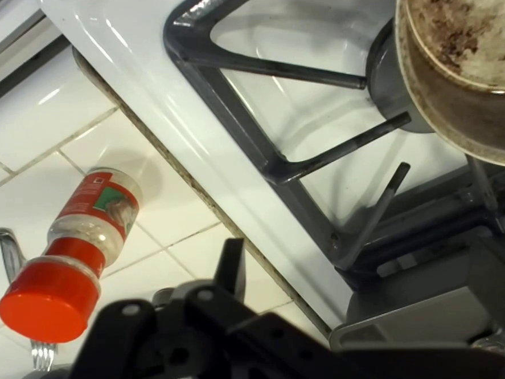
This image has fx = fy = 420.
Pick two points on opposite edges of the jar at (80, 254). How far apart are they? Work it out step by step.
Real span ≈ 12.1 cm
Opposite edges: (28, 337), (130, 177)
Span in the image = √((130 − 28)² + (337 − 177)²) = 190 px
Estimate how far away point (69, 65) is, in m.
0.258
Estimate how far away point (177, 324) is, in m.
0.110
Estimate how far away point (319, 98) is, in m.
0.294
